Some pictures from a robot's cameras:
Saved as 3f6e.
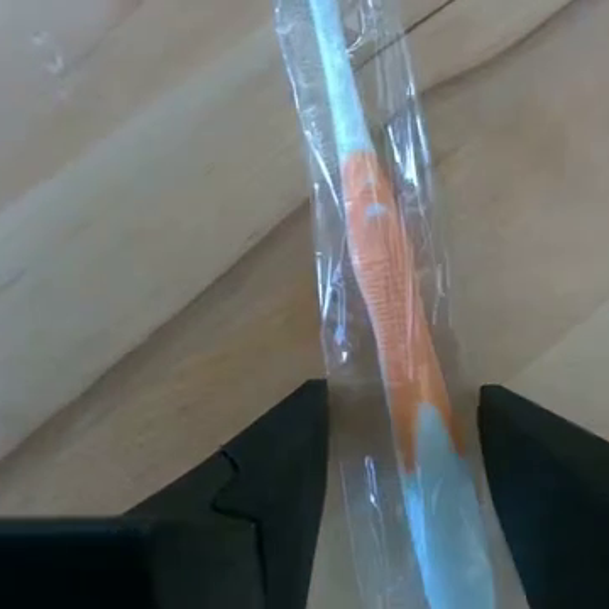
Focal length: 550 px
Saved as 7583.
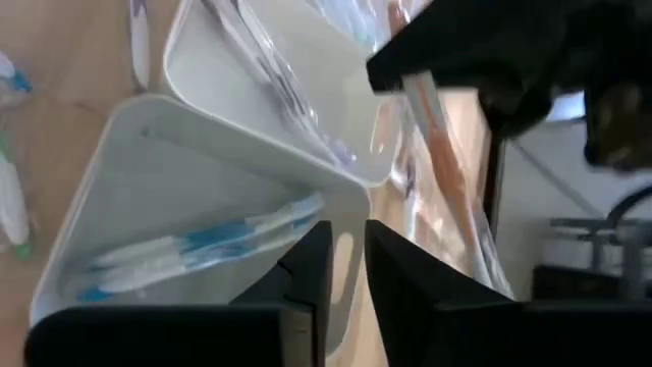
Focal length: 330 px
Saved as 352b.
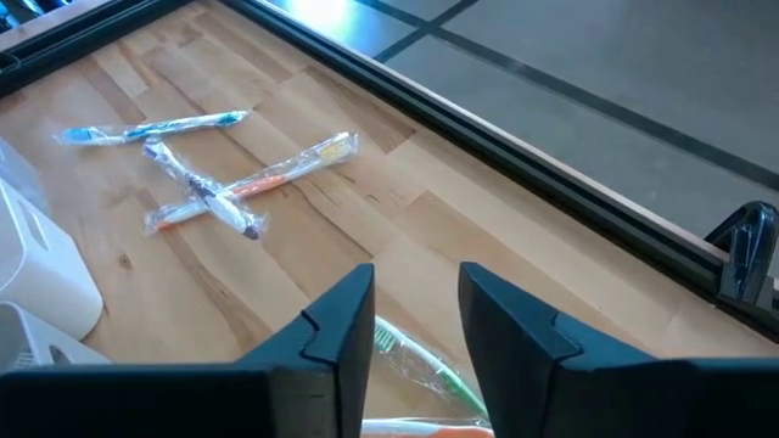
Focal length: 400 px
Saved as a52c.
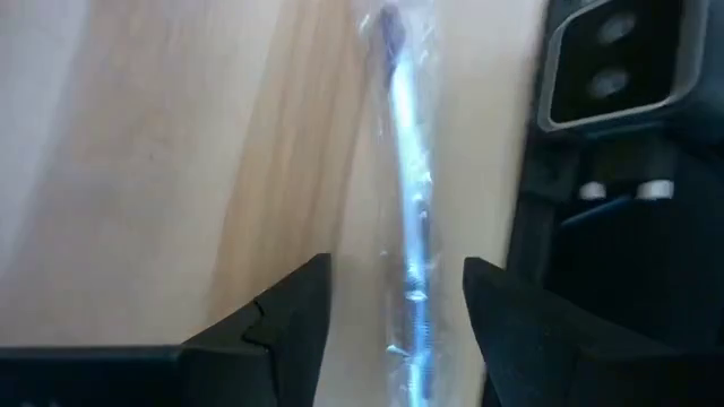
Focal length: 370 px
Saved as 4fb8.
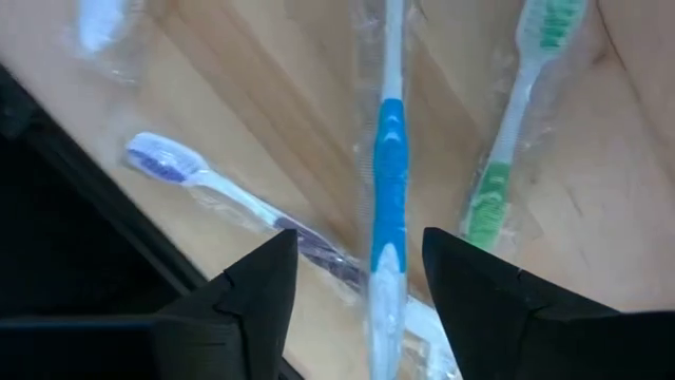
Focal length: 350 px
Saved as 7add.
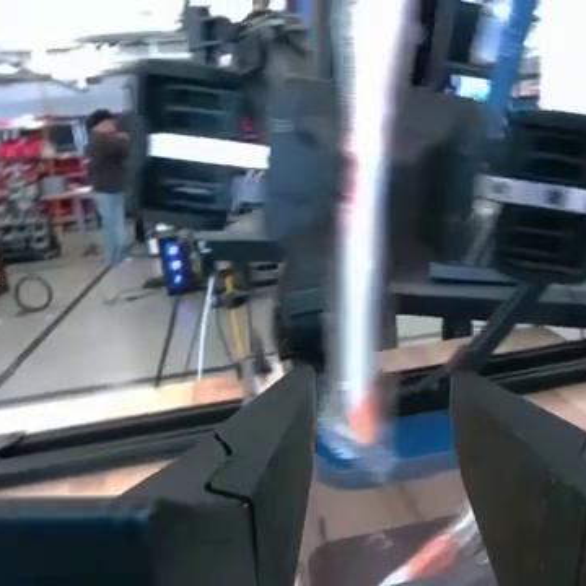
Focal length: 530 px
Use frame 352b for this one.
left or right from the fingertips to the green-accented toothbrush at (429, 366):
right
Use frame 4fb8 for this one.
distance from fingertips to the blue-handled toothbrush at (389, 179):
23 millimeters
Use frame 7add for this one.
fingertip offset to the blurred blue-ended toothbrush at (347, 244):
7 millimeters to the left; 22 millimeters up; 33 millimeters forward
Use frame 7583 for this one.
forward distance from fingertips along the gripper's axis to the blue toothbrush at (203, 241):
124 millimeters
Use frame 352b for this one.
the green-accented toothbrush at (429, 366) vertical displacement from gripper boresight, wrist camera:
121 millimeters down
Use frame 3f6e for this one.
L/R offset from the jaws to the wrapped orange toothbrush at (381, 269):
5 millimeters to the left
